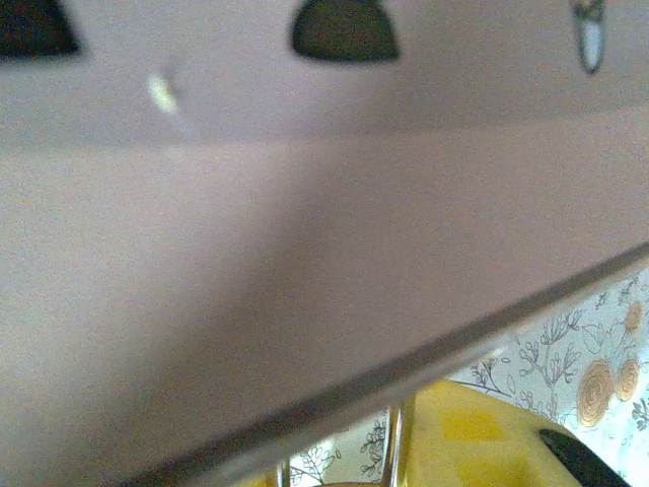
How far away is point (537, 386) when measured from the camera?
7.37 inches

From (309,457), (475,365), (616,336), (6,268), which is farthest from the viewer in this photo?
(616,336)

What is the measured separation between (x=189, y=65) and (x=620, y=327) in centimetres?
26.0

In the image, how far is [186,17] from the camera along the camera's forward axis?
3.93 inches

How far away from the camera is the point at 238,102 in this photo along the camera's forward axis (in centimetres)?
10.8

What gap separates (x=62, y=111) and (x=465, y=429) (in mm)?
108

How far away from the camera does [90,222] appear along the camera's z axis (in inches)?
3.59

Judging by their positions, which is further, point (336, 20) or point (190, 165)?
point (336, 20)

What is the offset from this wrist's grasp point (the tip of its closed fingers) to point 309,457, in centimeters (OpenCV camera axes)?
(-0.7, 3.2, 2.9)

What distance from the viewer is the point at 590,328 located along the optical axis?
0.210m

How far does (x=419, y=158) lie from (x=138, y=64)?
0.091m

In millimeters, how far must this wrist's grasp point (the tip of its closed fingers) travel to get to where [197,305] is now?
41

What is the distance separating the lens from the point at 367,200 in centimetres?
12.7

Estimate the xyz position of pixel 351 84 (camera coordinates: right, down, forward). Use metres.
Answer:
(0.007, -0.051, 0.126)

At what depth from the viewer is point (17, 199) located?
84 mm

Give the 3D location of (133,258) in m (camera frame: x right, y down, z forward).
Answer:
(-0.047, 0.003, 0.095)

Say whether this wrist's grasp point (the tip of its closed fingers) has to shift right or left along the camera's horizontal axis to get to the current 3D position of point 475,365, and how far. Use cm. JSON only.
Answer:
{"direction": "right", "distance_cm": 5.8}

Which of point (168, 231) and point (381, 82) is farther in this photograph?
point (381, 82)

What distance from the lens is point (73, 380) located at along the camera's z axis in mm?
89

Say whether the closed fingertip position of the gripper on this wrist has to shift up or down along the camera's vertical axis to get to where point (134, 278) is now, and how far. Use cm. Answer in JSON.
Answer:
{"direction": "up", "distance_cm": 2.6}

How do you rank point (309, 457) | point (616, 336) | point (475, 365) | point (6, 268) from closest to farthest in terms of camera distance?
point (6, 268) < point (309, 457) < point (475, 365) < point (616, 336)

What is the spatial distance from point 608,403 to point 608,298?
64 millimetres

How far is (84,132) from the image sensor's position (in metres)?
0.091

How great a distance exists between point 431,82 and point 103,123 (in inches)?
4.25

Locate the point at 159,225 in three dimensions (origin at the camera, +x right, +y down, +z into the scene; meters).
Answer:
(-0.042, -0.005, 0.098)

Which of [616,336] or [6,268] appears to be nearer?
[6,268]
